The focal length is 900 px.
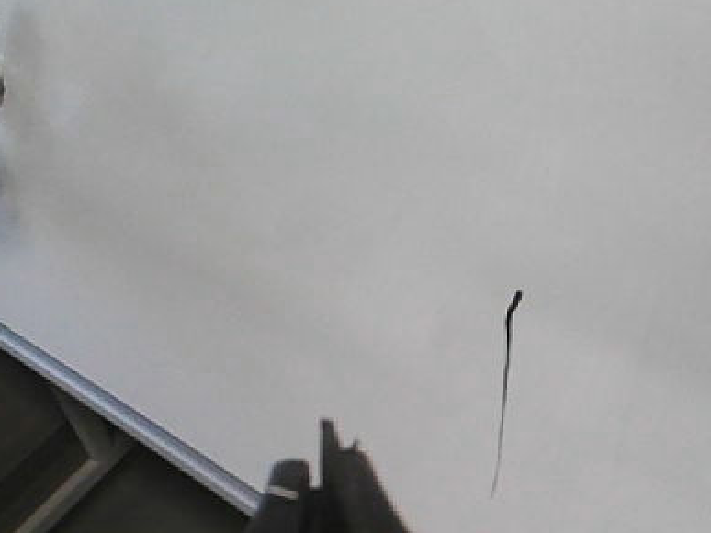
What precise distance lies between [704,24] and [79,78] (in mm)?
357

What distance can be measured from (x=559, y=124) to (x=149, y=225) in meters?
0.257

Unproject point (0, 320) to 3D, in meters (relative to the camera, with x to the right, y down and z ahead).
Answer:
(-0.252, 0.039, 0.634)

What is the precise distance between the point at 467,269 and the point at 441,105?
7.4 cm

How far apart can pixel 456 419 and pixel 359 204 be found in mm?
113

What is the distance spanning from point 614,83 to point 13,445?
1092 millimetres

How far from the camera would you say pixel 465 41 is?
395 mm

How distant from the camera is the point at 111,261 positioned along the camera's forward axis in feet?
1.820

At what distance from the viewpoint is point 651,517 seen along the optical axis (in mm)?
385

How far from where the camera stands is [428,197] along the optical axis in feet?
1.372

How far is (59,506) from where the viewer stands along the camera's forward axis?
4.151ft

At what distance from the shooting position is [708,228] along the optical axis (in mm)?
350

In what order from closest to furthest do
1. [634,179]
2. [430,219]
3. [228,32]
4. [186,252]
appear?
[634,179]
[430,219]
[228,32]
[186,252]

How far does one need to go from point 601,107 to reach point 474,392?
140mm

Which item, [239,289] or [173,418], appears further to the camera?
[173,418]

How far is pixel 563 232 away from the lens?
384 millimetres

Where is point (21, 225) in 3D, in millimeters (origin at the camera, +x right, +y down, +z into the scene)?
(-225, -28, 600)

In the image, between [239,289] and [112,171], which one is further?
[112,171]

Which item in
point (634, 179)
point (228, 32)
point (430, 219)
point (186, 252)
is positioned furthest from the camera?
point (186, 252)

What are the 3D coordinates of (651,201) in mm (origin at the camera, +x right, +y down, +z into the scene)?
(115, -25, 361)

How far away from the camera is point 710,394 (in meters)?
0.361

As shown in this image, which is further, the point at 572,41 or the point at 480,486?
the point at 480,486

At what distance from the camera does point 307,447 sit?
490 millimetres
